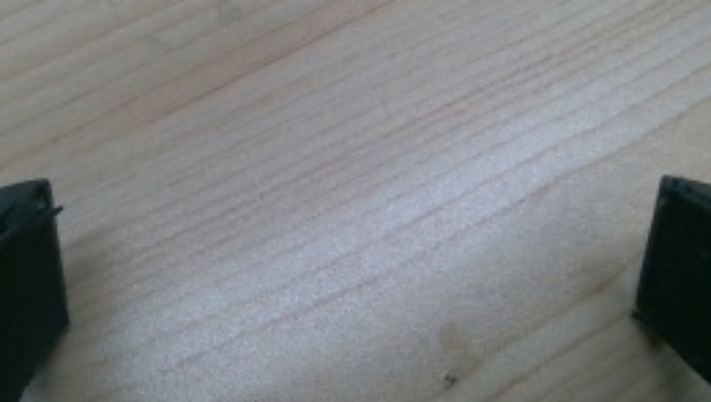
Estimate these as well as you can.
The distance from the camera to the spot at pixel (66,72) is 11.2 cm.
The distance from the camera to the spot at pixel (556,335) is 10.1 cm.
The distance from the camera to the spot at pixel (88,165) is 10.5 cm.
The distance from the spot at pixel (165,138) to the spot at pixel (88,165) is 1.5 cm.
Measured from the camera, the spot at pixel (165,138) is 10.9 cm away.
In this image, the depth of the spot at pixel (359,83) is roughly 11.7 cm.
